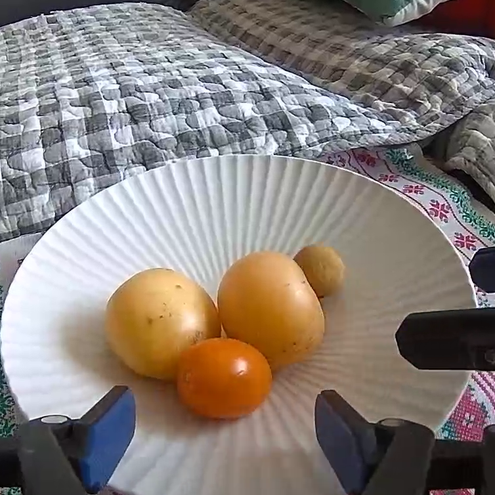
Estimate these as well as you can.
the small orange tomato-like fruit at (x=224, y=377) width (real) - 4 centimeters
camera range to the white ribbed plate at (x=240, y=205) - 28 centimeters
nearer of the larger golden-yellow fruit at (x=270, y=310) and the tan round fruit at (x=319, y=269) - the larger golden-yellow fruit
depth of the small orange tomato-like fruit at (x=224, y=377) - 18 centimeters
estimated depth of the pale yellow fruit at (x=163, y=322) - 19 centimeters
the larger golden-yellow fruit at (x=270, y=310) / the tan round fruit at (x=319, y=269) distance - 4 centimeters
